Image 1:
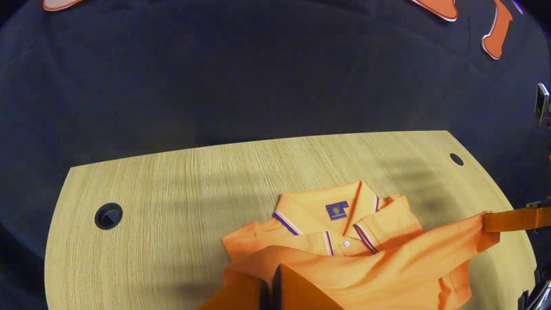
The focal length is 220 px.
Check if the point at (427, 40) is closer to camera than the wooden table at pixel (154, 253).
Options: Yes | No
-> No
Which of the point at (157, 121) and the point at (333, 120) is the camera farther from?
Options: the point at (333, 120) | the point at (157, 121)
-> the point at (333, 120)
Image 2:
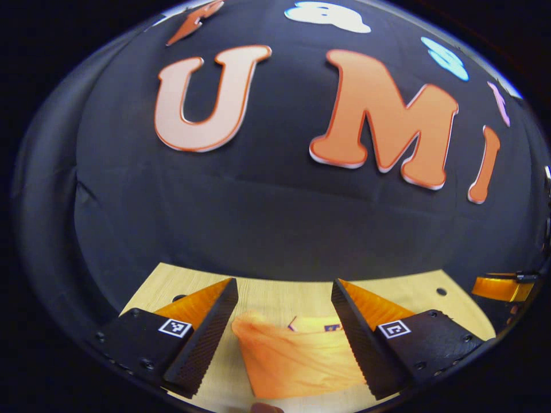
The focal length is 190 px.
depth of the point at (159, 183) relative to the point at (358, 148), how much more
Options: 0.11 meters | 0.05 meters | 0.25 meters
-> 0.05 meters
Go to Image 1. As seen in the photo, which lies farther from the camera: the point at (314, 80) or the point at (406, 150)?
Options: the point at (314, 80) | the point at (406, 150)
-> the point at (406, 150)
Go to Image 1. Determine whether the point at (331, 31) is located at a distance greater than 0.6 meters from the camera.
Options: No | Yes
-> No
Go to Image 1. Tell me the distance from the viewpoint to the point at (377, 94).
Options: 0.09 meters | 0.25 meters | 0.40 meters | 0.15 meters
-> 0.40 meters
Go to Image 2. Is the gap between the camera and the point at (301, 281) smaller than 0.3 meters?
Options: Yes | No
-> No
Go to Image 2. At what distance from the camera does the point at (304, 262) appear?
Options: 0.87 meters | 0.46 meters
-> 0.46 meters
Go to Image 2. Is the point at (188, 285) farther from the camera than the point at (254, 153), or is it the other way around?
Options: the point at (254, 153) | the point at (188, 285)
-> the point at (188, 285)
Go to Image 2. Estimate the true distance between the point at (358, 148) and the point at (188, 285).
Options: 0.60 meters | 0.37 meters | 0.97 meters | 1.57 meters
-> 0.60 meters
